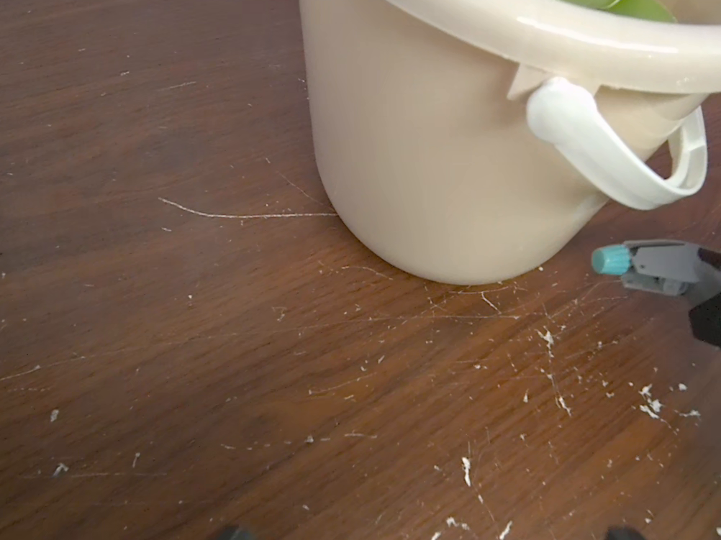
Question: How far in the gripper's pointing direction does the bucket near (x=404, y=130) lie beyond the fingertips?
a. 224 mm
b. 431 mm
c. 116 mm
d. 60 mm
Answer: c.

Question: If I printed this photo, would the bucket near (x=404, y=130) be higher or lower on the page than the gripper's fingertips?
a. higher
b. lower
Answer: a.

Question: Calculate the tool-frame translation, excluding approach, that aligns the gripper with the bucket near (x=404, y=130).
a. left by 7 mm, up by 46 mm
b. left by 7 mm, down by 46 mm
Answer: a.

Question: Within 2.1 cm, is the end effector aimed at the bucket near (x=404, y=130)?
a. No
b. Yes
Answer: a.

